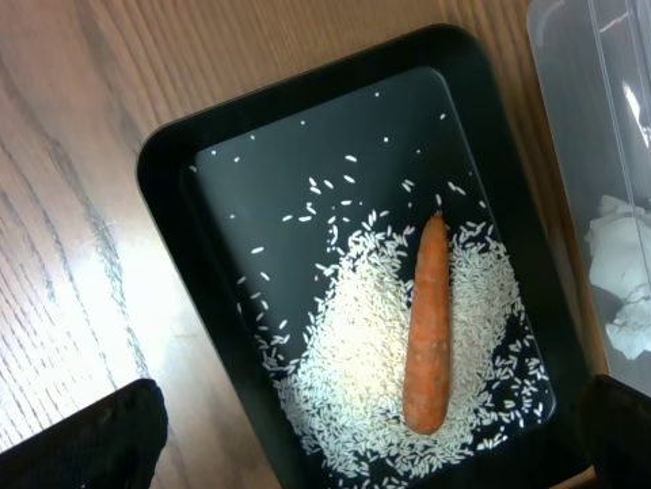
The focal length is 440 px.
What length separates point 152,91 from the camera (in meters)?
0.255

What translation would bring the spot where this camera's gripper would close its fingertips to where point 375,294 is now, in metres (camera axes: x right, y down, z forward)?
(0.023, -0.003, 0.175)

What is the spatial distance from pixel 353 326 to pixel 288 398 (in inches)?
2.38

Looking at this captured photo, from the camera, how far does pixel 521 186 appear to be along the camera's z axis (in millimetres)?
237

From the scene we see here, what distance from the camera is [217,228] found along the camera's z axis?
263 millimetres

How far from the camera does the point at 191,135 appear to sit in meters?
0.237

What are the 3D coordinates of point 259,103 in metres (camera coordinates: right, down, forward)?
(-0.033, -0.072, 0.229)

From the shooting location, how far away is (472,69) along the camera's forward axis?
0.765ft

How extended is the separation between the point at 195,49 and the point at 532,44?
0.200 meters

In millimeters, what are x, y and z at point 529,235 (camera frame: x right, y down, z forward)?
(120, -5, 248)

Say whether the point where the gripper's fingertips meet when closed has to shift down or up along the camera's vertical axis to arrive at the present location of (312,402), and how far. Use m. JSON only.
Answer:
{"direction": "down", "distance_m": 0.065}

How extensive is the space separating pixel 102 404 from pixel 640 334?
0.951ft

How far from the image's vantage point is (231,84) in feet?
0.839

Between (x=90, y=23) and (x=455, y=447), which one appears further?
(x=455, y=447)

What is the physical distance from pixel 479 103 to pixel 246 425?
0.239 metres

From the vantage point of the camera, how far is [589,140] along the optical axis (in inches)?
10.46

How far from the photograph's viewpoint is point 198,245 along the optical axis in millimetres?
260

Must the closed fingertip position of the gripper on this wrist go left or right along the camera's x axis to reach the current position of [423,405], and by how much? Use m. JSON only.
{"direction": "right", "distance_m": 0.049}

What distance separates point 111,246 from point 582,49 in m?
0.310

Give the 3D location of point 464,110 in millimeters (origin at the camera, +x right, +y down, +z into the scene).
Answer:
(83, -79, 254)

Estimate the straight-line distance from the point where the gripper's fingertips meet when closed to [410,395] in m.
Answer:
0.177

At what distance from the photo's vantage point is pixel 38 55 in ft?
0.827

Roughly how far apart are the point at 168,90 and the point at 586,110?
0.832 ft

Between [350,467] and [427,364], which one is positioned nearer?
[427,364]
